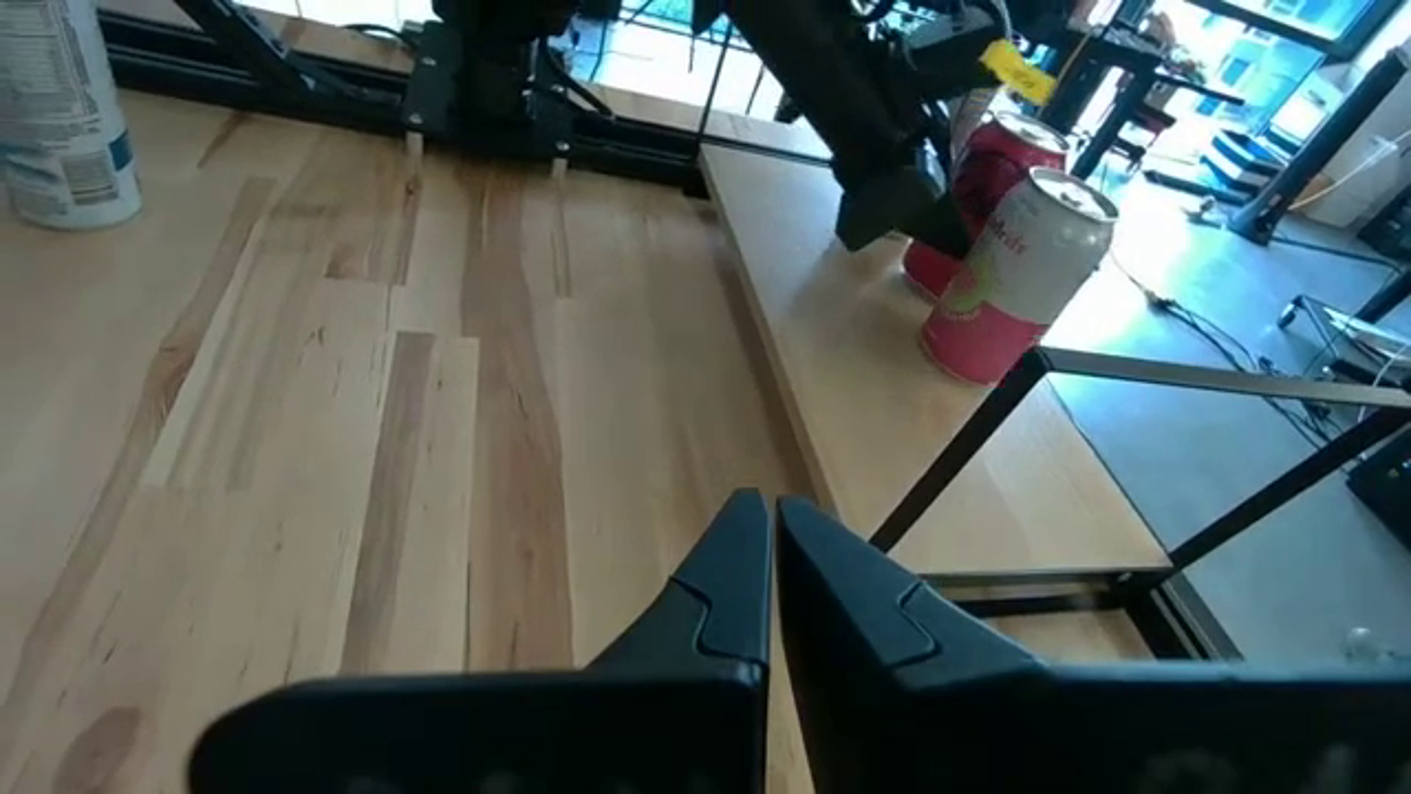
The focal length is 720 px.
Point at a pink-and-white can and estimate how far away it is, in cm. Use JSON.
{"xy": [1046, 239], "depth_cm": 37.3}
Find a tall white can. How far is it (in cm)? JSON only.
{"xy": [67, 146], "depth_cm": 34.9}
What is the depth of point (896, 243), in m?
0.560
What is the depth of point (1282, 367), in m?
2.769
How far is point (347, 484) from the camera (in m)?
0.322
